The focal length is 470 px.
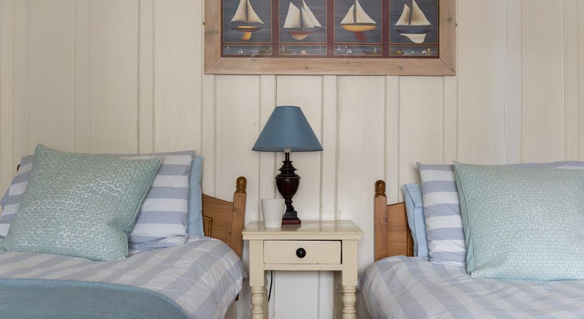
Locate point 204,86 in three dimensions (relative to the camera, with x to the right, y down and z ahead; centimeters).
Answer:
(-40, -33, 215)

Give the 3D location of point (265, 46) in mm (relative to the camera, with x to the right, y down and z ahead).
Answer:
(-120, -513, 2129)

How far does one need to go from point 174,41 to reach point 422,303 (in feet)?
5.14

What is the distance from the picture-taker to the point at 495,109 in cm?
216

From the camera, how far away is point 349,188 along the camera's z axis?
2141 mm

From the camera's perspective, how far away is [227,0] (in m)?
2.14

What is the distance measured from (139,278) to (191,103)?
109 centimetres

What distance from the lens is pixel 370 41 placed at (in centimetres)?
213

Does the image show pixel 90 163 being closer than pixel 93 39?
Yes

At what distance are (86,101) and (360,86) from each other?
49.6 inches

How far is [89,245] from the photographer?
147 centimetres

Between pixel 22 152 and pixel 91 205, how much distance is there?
894 millimetres

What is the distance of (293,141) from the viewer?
189cm

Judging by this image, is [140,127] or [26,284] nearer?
[26,284]

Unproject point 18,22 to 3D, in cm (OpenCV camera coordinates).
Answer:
(-126, -63, 217)

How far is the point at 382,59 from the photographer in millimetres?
2129

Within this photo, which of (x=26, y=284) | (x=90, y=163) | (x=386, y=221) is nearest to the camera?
(x=26, y=284)

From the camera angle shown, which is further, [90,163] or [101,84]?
[101,84]

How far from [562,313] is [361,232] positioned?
2.62 feet

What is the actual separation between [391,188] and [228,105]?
83 cm

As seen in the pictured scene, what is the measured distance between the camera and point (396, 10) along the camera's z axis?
2137 mm

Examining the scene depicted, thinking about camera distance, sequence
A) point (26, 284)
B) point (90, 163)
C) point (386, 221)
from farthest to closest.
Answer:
point (386, 221)
point (90, 163)
point (26, 284)

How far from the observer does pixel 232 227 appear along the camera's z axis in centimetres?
204
